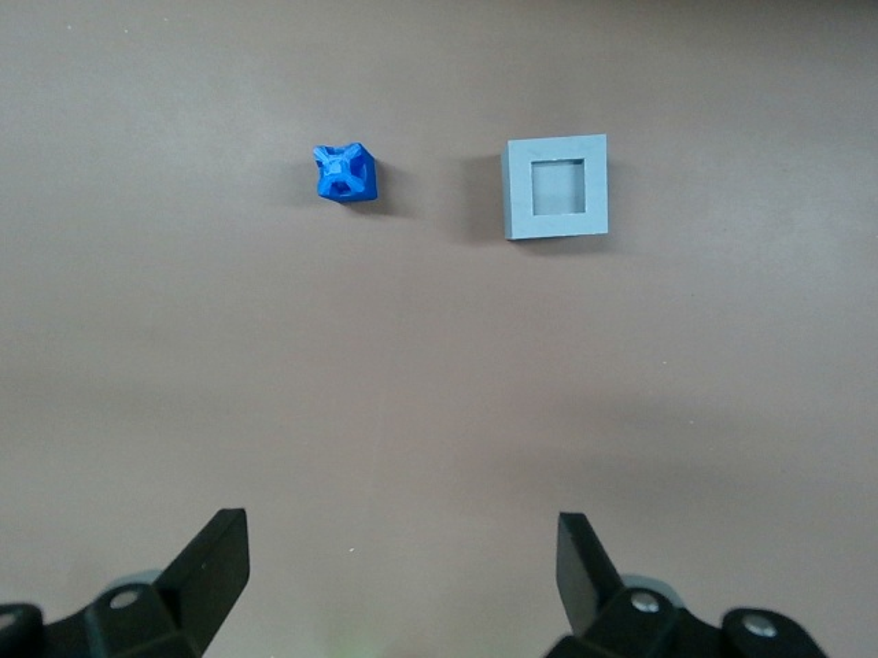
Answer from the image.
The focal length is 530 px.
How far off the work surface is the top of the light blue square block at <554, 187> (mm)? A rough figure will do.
78 mm
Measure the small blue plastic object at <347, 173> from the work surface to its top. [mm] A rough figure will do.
85 mm
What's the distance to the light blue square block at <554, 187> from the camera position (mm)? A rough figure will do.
498 mm
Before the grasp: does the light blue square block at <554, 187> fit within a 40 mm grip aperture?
no
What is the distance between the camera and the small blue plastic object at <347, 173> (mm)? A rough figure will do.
482 mm
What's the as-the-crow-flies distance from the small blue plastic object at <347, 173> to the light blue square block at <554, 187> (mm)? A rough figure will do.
193 mm
